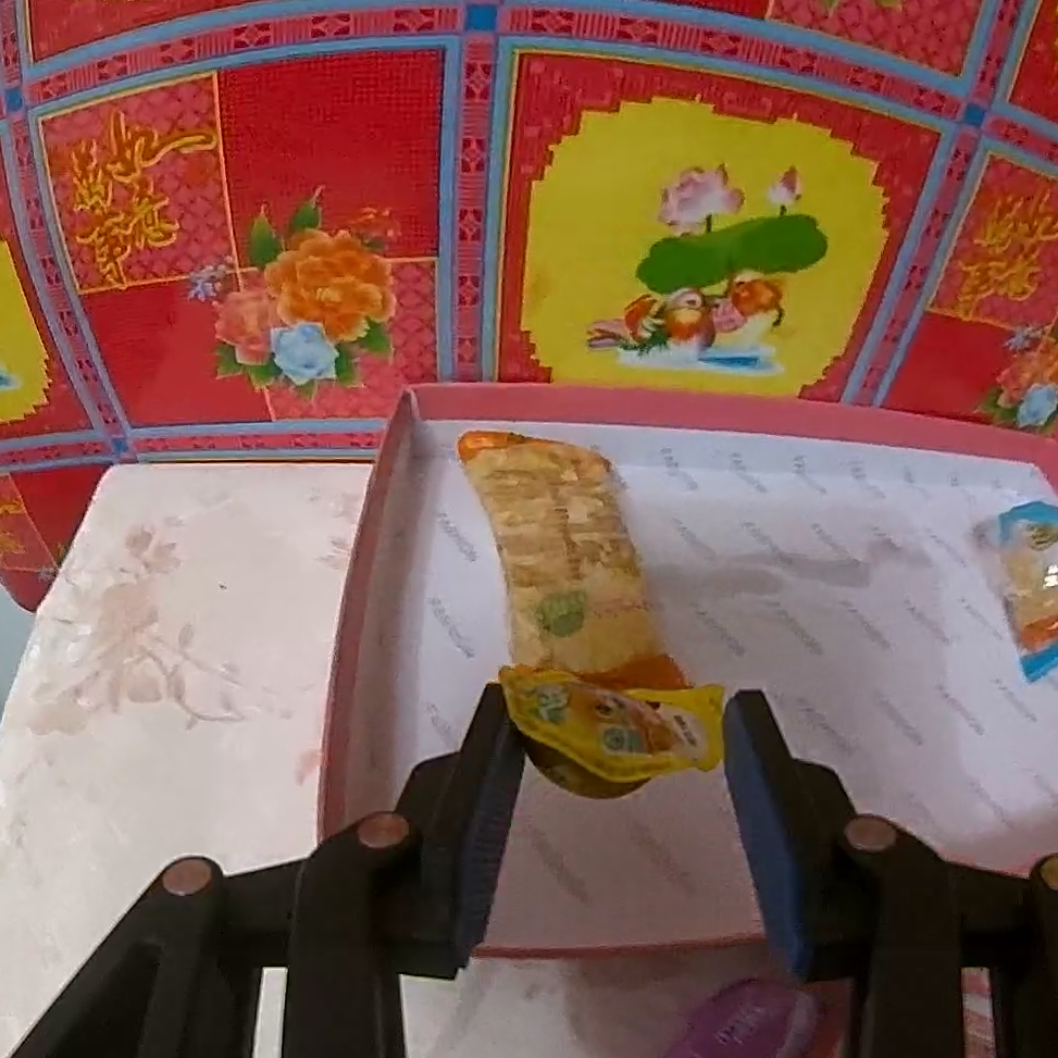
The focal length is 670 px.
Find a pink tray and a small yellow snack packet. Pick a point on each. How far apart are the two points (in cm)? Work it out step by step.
Pink tray: at (806, 544), depth ≈ 23.4 cm
Small yellow snack packet: at (619, 735), depth ≈ 11.1 cm
Difference in the image plane ≈ 7.4 cm
Depth difference = 23.4 − 11.1 = 12.3 cm
Distance = √(difference in the image plane² + depth difference²) = √(7.4² + 12.3²) = 14.4 cm
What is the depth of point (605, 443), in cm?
23.9
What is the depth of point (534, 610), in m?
0.172
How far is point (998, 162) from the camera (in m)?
0.168
